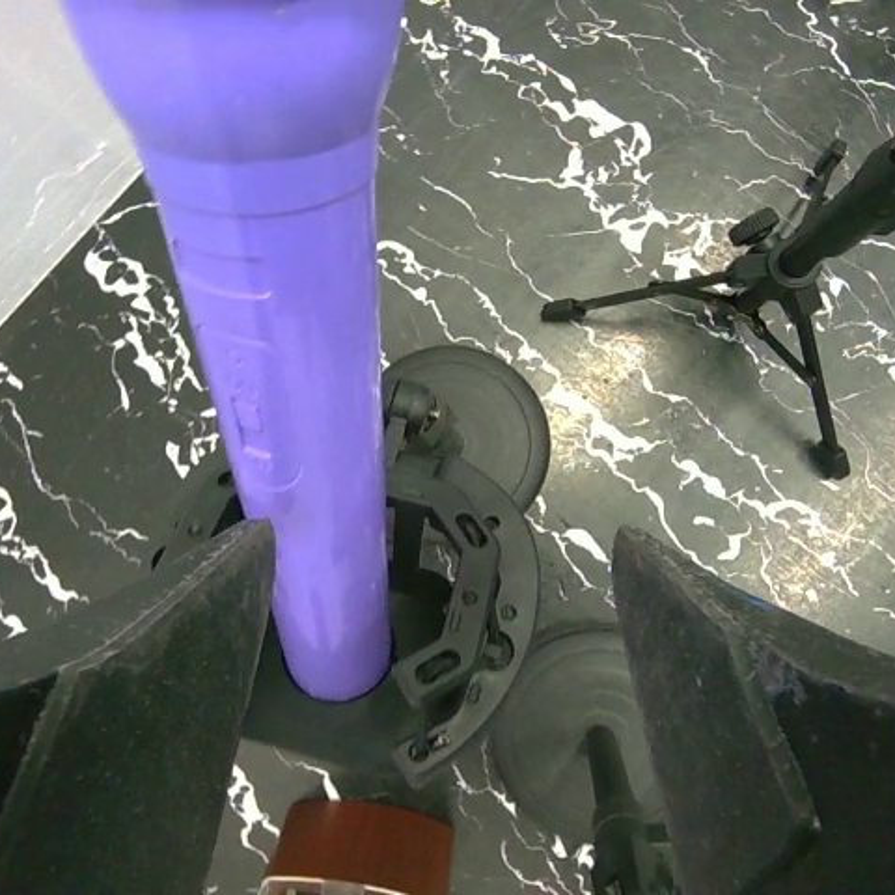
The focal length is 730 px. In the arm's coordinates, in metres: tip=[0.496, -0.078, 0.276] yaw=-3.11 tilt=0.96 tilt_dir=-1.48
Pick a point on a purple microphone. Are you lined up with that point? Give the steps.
Purple microphone: at (247, 101)
Spot straight below the gripper: (460, 536)
Offset right in the image ≈ -0.018 m
Offset up in the image ≈ 0.058 m
Image right, in the arm's axes = (cos(yaw), sin(yaw)) = (cos(-3.11), sin(-3.11)) = (-1.000, -0.032)
Image up, in the arm's axes = (-sin(yaw), cos(yaw)) = (0.032, -1.000)
Move = offset right * image right + offset up * image up = -0.018 * (-1.000, -0.032) + 0.058 * (0.032, -1.000) = (0.020, -0.057) m
Goal = tip + move = (0.496, -0.078) + (0.020, -0.057) = (0.516, -0.135) m
Length of the move = sqrt(0.020^2 + (-0.057)^2) = 0.060 m
Lined up (within 0.02 m)? 0.060 >= 0.02, so no
